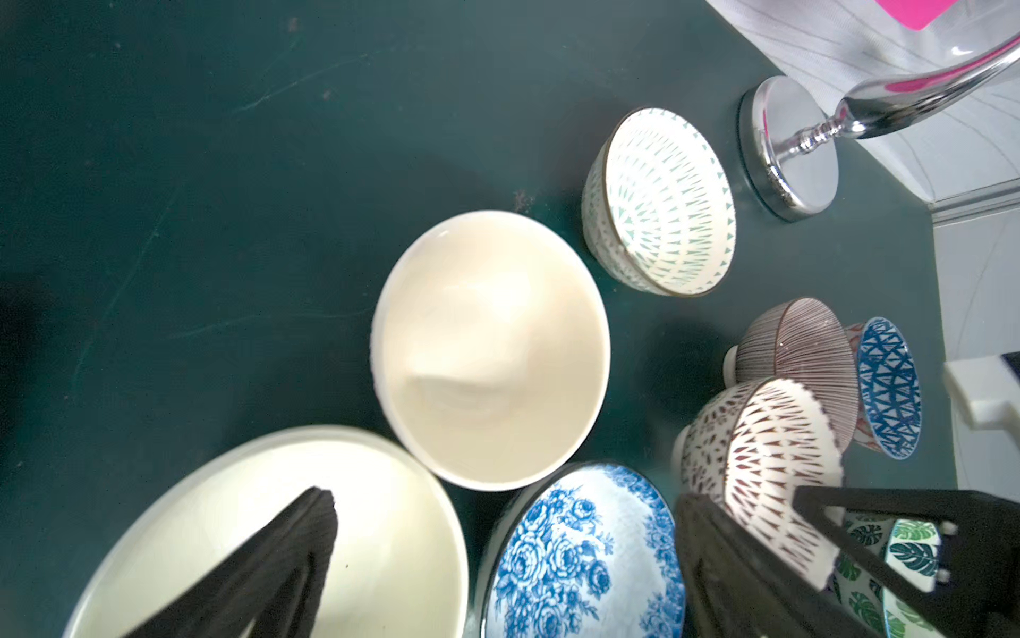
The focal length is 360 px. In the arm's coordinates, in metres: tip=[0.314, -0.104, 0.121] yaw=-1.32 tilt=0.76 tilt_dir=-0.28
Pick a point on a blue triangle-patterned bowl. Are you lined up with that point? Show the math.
Blue triangle-patterned bowl: at (889, 387)
Where the gripper would land if lowered vertically: (447, 468)
Gap right in the image: about 0.426 m
Gap up in the image: about 0.022 m
Image right, in the arm's axes = (cos(yaw), sin(yaw)) = (cos(-1.32), sin(-1.32)) = (0.248, -0.969)
Image up, in the arm's axes = (-sin(yaw), cos(yaw)) = (0.969, 0.248)
Move = gap right * image right + gap up * image up = 0.426 * (0.248, -0.969) + 0.022 * (0.969, 0.248) = (0.127, -0.407) m
Goal = tip + move = (0.314, -0.104) + (0.127, -0.407) = (0.441, -0.511) m
Distance to move = sqrt(0.127^2 + (-0.407)^2) = 0.426 m
Lined up (within 0.02 m)? 0.426 >= 0.02, so no
